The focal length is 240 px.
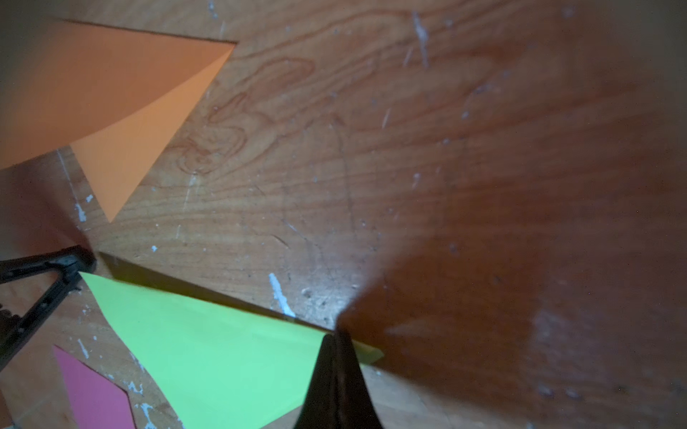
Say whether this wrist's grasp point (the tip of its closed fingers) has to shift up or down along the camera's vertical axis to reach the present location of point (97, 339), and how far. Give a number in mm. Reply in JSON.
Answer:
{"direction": "down", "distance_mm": 51}

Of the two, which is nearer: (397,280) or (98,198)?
(397,280)

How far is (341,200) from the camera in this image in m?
0.086

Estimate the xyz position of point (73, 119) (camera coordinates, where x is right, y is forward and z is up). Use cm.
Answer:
(-16.4, 14.9, 5.3)

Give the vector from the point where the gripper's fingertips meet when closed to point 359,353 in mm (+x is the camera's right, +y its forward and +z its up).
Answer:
(8, -1, -2)

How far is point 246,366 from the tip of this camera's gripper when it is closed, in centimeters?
6.1

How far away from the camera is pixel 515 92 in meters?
0.061

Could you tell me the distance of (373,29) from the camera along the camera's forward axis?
71 mm

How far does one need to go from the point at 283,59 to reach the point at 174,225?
0.325 ft

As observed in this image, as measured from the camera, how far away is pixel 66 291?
0.161 meters

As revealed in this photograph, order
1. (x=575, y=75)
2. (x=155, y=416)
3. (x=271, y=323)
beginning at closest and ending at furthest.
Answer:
(x=575, y=75) < (x=271, y=323) < (x=155, y=416)

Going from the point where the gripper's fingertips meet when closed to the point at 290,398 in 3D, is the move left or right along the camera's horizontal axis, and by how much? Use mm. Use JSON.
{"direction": "left", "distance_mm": 23}

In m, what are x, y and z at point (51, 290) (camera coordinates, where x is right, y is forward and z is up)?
(-0.185, 0.156, -0.049)

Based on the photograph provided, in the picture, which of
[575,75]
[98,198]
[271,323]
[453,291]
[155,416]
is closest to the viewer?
[575,75]

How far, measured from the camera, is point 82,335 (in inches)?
8.48

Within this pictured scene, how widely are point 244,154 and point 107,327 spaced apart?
0.199 m

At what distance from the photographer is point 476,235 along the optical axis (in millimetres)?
70

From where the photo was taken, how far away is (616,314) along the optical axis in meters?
0.061

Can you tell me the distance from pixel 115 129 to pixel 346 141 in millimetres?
138

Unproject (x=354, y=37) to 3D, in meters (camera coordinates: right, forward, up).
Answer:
(0.006, 0.074, 0.049)

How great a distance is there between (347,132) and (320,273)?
0.168ft

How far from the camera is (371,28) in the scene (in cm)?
7.1

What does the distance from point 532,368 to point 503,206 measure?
46 millimetres

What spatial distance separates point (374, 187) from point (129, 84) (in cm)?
13.4

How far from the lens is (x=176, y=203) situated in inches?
4.88

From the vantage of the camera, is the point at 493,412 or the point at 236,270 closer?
the point at 493,412

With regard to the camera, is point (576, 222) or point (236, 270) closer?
point (576, 222)
